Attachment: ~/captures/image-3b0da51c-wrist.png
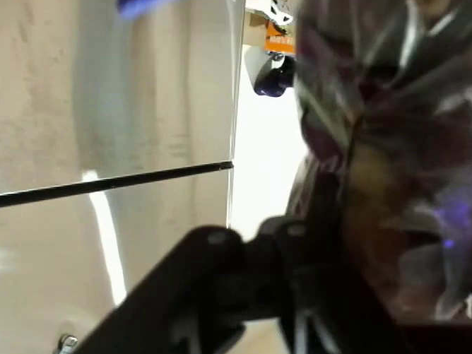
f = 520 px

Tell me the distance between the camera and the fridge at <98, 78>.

97.6 cm

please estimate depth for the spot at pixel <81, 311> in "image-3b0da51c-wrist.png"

110.9 cm

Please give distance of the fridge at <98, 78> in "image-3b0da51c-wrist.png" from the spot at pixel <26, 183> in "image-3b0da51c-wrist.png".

22.3 cm

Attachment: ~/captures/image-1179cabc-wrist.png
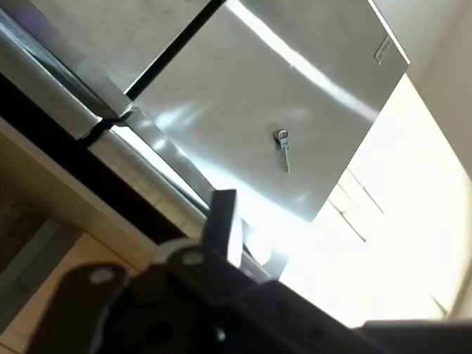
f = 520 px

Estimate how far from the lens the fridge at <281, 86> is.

116.9 cm

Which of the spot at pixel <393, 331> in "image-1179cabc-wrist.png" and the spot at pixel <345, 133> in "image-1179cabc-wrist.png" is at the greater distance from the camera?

The spot at pixel <345, 133> in "image-1179cabc-wrist.png"

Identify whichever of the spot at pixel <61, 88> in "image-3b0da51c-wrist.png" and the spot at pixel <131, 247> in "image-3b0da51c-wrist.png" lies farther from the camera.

The spot at pixel <131, 247> in "image-3b0da51c-wrist.png"

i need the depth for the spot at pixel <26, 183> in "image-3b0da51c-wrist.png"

93.3 cm

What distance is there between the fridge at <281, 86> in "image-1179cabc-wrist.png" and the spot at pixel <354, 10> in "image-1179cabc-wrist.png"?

33.0 cm

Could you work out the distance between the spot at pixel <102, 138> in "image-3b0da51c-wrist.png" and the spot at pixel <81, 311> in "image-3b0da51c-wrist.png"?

36.5 cm

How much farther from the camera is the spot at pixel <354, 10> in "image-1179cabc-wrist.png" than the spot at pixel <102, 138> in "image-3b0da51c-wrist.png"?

28.5 cm

